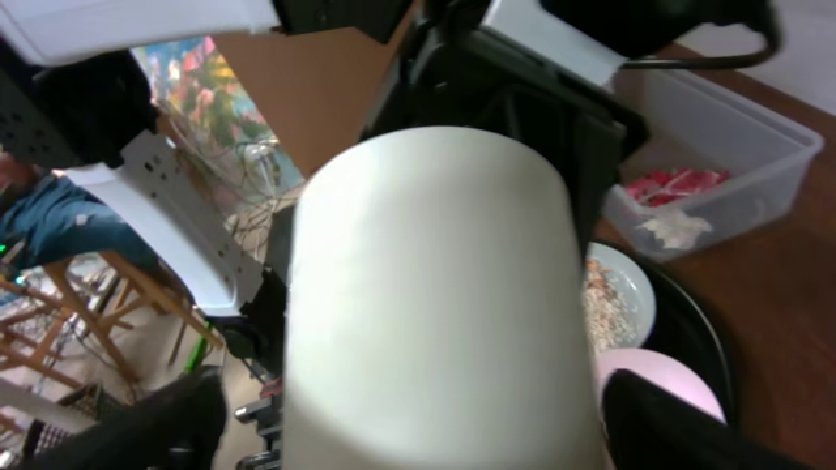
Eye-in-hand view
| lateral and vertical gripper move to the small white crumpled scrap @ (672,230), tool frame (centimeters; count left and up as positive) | [-27.0, -11.0] |
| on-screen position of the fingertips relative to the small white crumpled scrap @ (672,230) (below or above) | below |
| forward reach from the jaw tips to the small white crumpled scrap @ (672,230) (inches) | 13.3 |
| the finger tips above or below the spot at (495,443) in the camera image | above |
